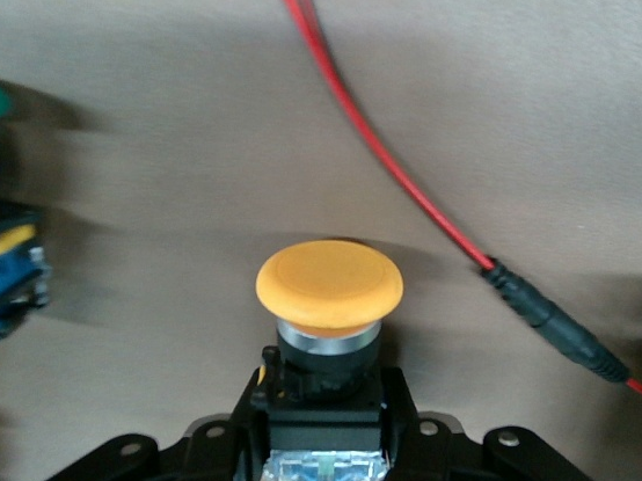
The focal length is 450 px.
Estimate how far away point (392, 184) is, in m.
0.13
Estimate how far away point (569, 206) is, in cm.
13.0
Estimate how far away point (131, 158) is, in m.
0.13
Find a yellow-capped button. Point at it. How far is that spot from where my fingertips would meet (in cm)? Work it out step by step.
Where the fingertips would meet: at (330, 392), depth ≈ 16.4 cm
Yellow-capped button: at (329, 286), depth ≈ 11.9 cm
Forward = object depth - fingertip depth = 11.9 - 16.4 = -4.5 cm
Right of the fingertips ≈ 0.3 cm
Down from the fingertips ≈ -4.5 cm
Straight-line distance = sqrt(forward^2 + right^2 + down^2) = sqrt((-4.5)^2 + 0.3^2 + (-4.5)^2) = 6.4 cm
